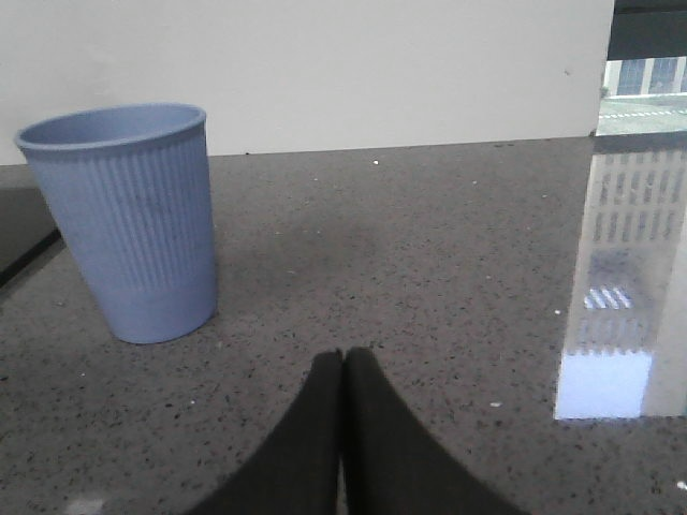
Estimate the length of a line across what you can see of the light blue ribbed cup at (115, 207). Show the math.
True size ≈ 12.0 cm
Opposite edges: (109, 108), (123, 339)
Size in pixels = √((123 − 109)² + (339 − 108)²) = 231 px
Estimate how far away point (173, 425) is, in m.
0.216
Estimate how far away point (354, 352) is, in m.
0.112
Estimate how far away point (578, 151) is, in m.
0.494
